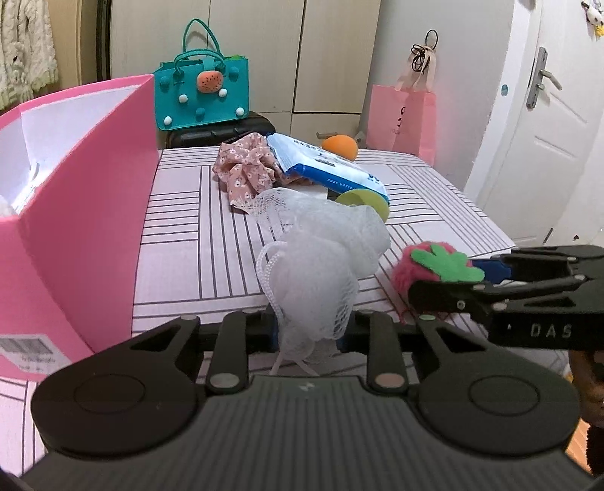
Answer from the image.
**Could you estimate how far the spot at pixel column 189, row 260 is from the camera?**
0.197 m.

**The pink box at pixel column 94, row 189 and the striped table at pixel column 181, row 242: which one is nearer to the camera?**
The pink box.

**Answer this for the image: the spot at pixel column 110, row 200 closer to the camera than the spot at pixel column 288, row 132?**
Yes.

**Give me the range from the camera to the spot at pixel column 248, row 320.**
0.100 m.

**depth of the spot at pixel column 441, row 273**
0.160 m.

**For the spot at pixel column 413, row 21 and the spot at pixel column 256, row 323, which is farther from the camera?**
The spot at pixel column 413, row 21.

